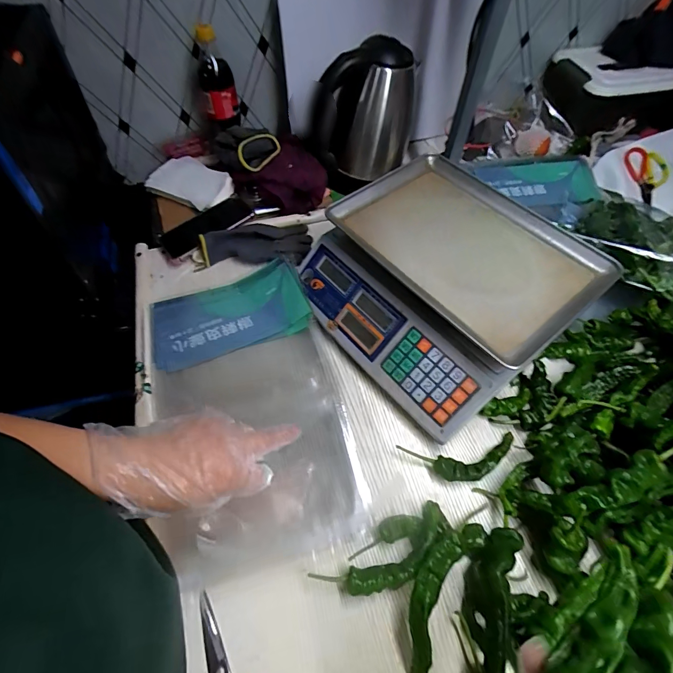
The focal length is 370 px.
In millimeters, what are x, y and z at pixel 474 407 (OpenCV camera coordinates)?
(161, 83, 431)

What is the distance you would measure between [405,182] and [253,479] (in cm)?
47.2

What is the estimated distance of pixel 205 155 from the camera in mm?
782

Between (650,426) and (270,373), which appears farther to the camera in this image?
(270,373)

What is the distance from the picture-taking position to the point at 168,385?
52.1 cm

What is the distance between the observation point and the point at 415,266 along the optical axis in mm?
505

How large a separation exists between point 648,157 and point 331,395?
2.688ft

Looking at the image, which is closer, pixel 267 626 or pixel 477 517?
pixel 267 626

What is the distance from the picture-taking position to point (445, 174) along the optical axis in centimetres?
56.5

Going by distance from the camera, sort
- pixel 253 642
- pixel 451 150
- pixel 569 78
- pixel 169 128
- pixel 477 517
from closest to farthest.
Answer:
pixel 253 642
pixel 477 517
pixel 451 150
pixel 569 78
pixel 169 128

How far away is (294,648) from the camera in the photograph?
0.37 m

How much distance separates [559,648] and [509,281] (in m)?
0.38

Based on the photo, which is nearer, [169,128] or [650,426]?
[650,426]

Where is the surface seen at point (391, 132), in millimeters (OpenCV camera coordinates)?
(99, -368, 662)

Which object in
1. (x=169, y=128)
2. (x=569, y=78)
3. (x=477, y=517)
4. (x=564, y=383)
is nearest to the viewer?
(x=477, y=517)

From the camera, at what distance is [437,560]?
0.36m

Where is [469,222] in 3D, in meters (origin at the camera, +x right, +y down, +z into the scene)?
(0.190, -0.163, 0.527)

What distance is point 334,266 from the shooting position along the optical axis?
0.55 meters

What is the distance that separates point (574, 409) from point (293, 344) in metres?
0.39

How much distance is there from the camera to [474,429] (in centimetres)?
48.1

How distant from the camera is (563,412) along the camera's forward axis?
467 mm

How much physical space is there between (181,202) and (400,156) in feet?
1.44

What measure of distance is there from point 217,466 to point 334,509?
177 millimetres
